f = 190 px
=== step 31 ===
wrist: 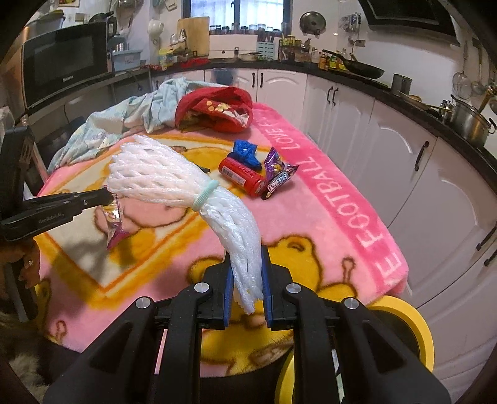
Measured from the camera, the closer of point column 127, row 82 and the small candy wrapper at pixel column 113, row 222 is the small candy wrapper at pixel column 113, row 222.
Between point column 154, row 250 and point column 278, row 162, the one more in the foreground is point column 154, row 250.
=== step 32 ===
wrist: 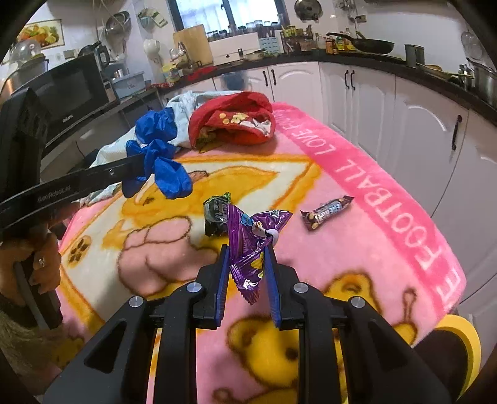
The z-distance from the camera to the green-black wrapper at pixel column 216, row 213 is 26.0 cm.
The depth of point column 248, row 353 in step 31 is 15.2 cm.
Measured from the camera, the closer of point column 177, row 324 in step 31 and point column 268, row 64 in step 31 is point column 177, row 324 in step 31.
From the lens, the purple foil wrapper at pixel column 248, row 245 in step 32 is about 12.4 cm away.
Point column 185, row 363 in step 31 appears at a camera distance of 4.0 cm.
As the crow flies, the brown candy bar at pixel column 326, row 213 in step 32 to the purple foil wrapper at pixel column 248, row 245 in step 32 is 14.8 cm.
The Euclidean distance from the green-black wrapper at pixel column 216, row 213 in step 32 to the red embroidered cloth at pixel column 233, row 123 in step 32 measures 21.0 cm.
